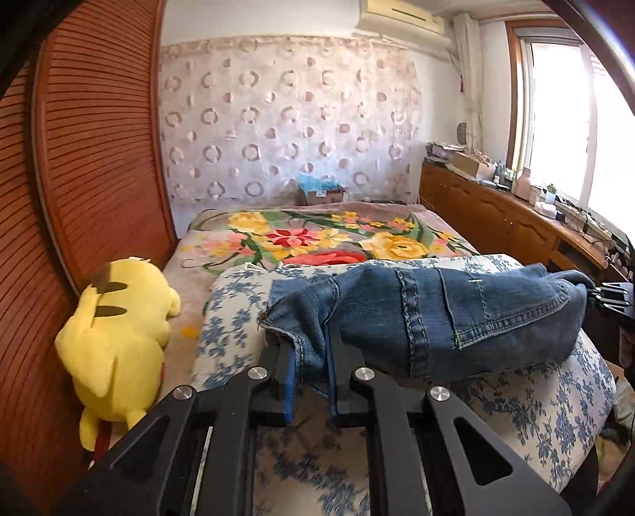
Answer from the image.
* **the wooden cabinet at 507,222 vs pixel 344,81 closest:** The wooden cabinet at 507,222.
